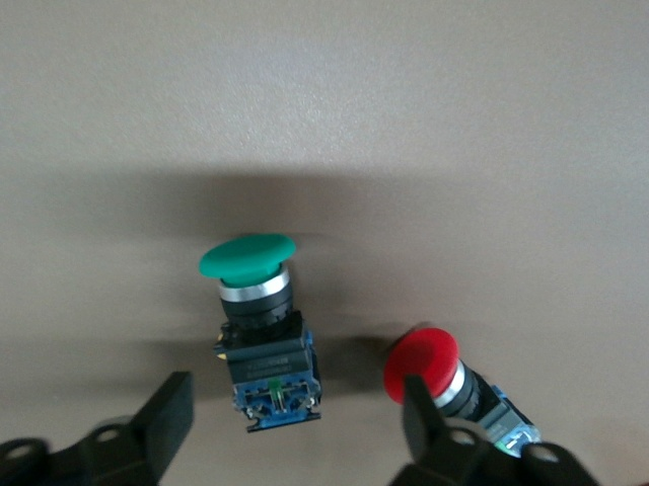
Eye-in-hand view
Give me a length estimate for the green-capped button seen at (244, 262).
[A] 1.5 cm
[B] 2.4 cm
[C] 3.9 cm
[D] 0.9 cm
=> C
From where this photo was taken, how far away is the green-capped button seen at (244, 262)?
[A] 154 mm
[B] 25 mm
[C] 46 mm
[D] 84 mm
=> A
